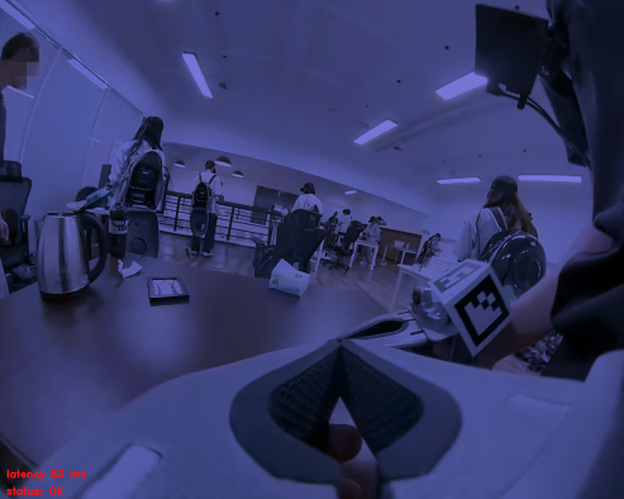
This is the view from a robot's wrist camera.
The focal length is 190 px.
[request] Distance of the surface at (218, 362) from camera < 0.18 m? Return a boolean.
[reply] False
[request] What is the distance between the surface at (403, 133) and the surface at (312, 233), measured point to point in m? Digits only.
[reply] 3.64
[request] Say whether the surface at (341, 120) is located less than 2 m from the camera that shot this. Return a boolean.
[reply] False
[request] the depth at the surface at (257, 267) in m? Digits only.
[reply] 2.02
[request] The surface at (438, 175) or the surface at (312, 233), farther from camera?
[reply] surface at (438, 175)
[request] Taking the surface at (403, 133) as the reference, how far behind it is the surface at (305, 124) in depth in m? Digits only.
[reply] 0.61
